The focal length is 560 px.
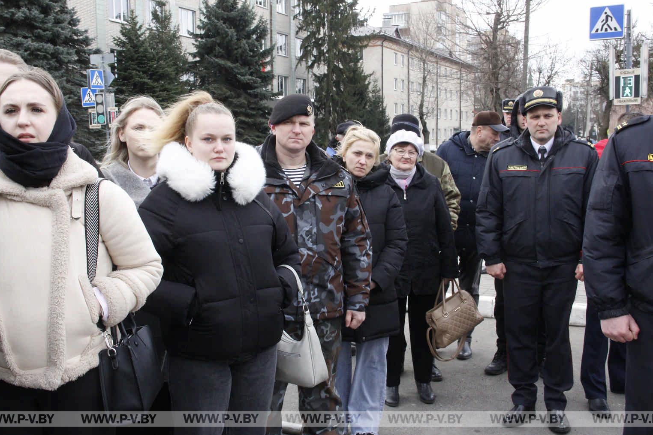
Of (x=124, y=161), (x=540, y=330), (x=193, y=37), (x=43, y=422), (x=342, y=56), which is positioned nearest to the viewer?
(x=43, y=422)

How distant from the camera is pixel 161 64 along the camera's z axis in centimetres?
2518

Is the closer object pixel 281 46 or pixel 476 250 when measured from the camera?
pixel 476 250

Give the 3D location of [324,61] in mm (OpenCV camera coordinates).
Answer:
(-152, -10935, 39257)

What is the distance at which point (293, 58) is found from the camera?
43387 millimetres

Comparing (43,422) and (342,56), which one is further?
(342,56)

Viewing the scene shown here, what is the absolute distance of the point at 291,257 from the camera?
10.0ft

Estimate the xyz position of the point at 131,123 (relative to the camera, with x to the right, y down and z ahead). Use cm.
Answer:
(-132, -64, 381)

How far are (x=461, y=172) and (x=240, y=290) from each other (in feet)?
12.6

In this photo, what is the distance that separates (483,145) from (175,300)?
165 inches

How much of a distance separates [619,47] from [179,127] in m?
32.2

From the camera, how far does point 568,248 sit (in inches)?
161

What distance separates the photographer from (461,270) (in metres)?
5.86

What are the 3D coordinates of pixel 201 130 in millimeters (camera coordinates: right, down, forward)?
(-619, -428, 2776)

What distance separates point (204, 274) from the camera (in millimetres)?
2641

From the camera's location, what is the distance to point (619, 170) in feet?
10.2

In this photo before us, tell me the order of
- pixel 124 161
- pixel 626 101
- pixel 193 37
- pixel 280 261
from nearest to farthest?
pixel 280 261 → pixel 124 161 → pixel 626 101 → pixel 193 37

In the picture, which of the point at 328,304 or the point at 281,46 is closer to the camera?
the point at 328,304

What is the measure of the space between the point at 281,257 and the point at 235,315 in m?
0.49

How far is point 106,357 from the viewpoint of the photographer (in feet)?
7.40

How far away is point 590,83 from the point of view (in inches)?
1417

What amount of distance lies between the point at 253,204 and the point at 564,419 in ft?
9.42

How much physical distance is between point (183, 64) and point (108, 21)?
4235 mm
